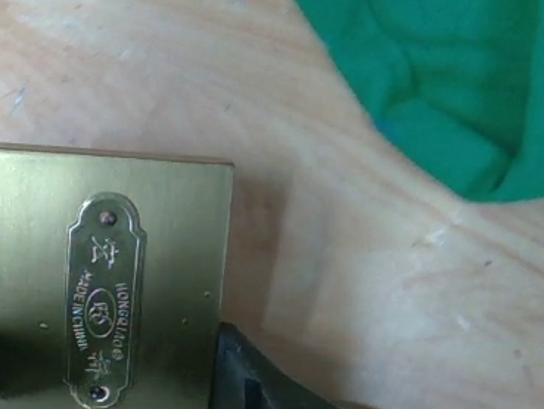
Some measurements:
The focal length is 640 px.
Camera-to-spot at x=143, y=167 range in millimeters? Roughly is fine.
About 123 millimeters
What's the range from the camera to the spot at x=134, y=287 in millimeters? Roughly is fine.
About 126 millimeters
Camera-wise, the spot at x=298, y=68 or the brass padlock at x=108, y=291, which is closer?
The brass padlock at x=108, y=291
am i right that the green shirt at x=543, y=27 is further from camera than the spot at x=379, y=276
Nope
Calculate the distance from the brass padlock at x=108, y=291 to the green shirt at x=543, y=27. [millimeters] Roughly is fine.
About 95 millimeters
